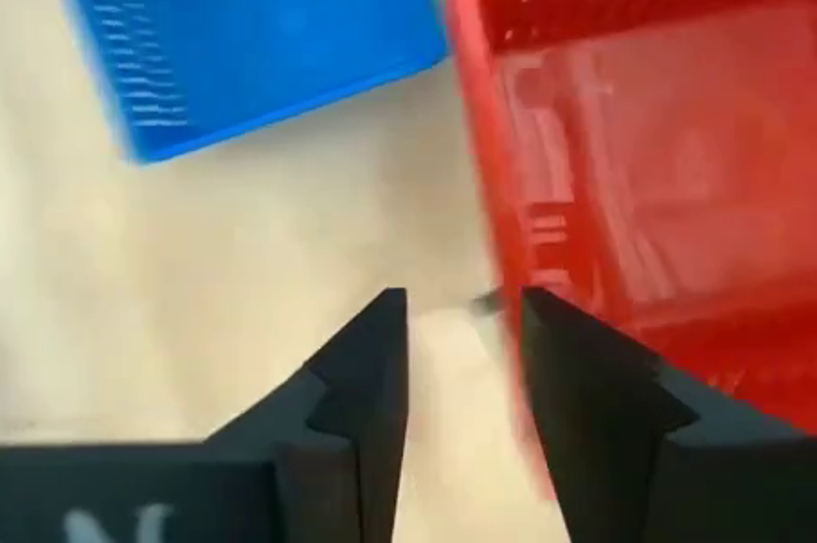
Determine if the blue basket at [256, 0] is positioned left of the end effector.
yes
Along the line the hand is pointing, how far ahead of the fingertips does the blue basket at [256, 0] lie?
About 24.5 centimetres, forward only.
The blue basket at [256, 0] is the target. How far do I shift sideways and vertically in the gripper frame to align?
Go 9.9 centimetres to the left and 5.7 centimetres up.
